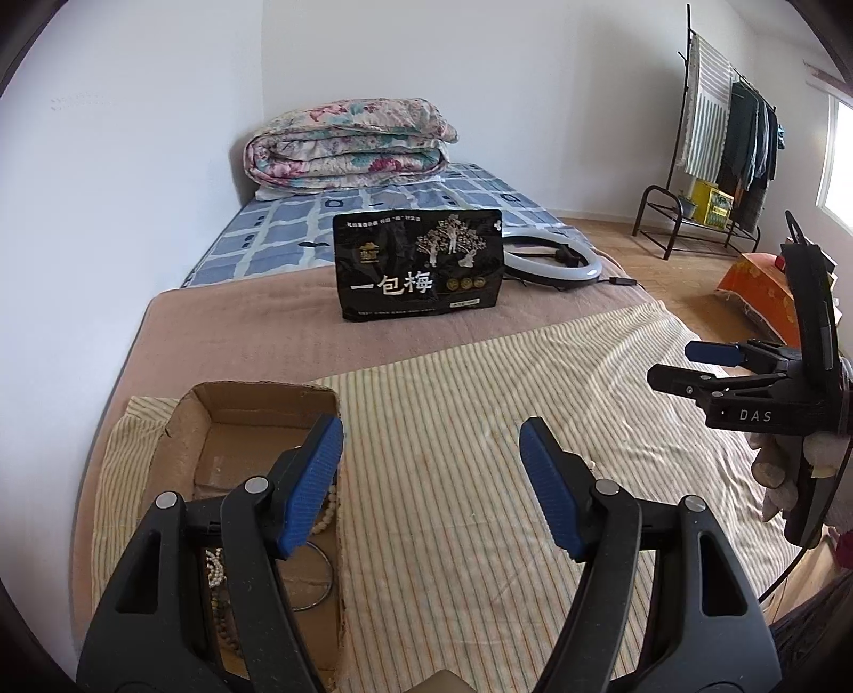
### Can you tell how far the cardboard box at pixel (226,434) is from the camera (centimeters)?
Its depth is about 29.0 cm.

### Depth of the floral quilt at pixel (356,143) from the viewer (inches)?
The floral quilt at pixel (356,143) sits about 37.4 in away.

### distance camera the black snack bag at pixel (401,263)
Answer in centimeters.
43.5 cm, roughly.

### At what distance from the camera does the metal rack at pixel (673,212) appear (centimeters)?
Depth: 148.9 cm.

